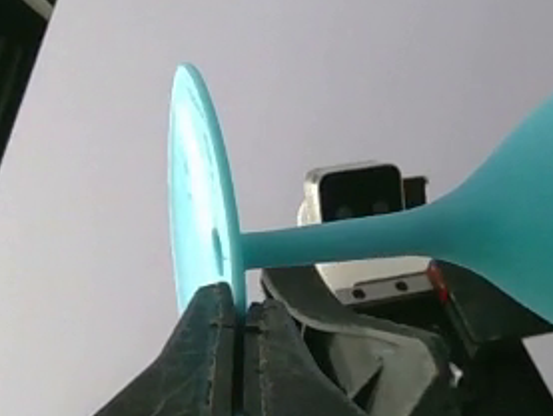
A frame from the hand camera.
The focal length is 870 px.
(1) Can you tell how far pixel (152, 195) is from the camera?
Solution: Around 35.0 inches.
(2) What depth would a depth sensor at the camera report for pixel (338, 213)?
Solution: Around 15.9 inches.
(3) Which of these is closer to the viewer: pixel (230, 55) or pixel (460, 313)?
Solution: Pixel (460, 313).
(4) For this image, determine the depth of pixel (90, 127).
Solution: Around 35.6 inches.
